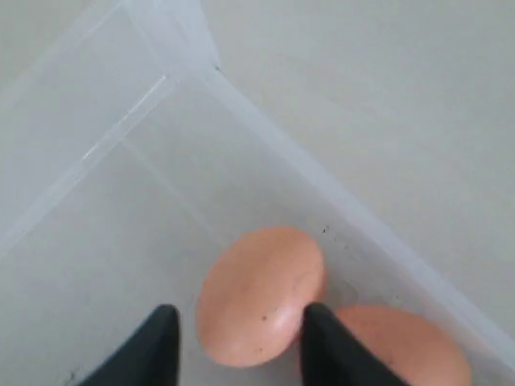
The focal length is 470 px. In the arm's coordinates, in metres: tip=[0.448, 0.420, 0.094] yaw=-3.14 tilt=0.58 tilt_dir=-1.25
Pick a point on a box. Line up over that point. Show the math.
Box: pixel (93, 192)
Where the gripper would land: (264, 328)
Gap right in the picture ≈ -0.090 m
Gap up in the picture ≈ 0.060 m
Picture right, in the arm's axes = (cos(yaw), sin(yaw)) = (cos(-3.14), sin(-3.14)) = (-1.000, -0.002)
Picture up, in the arm's axes = (-sin(yaw), cos(yaw)) = (0.002, -1.000)
Move = gap right · picture right + gap up · picture up = -0.090 · (-1.000, -0.002) + 0.060 · (0.002, -1.000) = (0.090, -0.060) m
Goal = tip + move = (0.448, 0.420) + (0.090, -0.060) = (0.538, 0.360) m
Distance to move = √(0.090² + (-0.060)²) = 0.108 m
Lined up to begin with (within 0.02 m)? 0.108 ≥ 0.02, so no
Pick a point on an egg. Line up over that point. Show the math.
Egg: pixel (261, 282)
Where the gripper would land: (264, 328)
Gap right in the picture ≈ -0.001 m
Gap up in the picture ≈ 0.016 m
Picture right, in the arm's axes = (cos(yaw), sin(yaw)) = (cos(-3.14), sin(-3.14)) = (-1.000, -0.002)
Picture up, in the arm's axes = (-sin(yaw), cos(yaw)) = (0.002, -1.000)
Move = gap right · picture right + gap up · picture up = -0.001 · (-1.000, -0.002) + 0.016 · (0.002, -1.000) = (0.001, -0.016) m
Goal = tip + move = (0.448, 0.420) + (0.001, -0.016) = (0.449, 0.404) m
Distance to move = √(0.001² + (-0.016)²) = 0.016 m
Lined up to begin with (within 0.02 m)? 0.016 < 0.02, so yes
